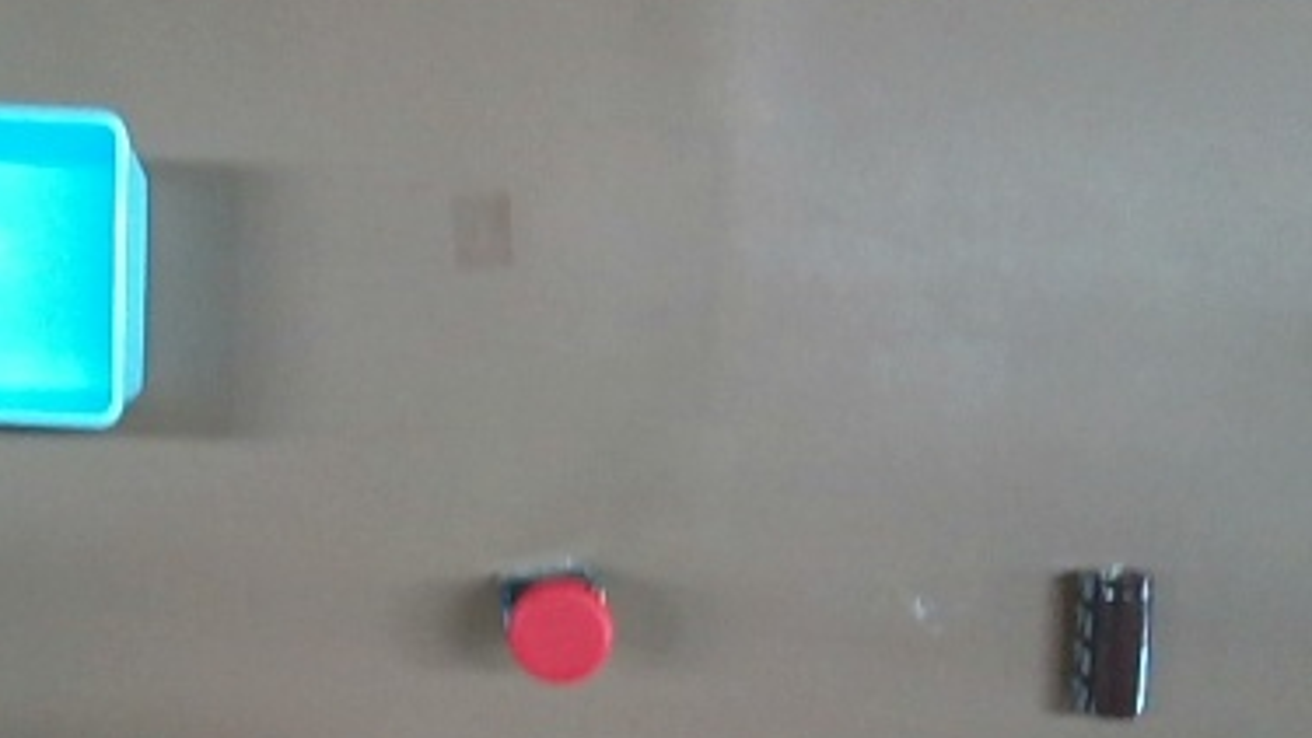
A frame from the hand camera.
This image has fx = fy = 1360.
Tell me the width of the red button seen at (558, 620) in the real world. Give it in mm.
About 38 mm.
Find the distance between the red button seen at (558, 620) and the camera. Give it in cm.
About 49.5 cm.
